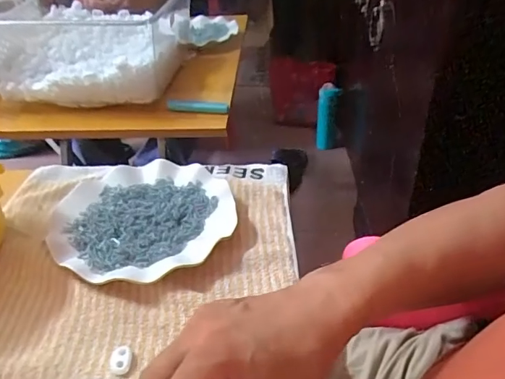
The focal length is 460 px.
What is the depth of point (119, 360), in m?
0.346
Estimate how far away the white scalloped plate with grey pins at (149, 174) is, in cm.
47.3
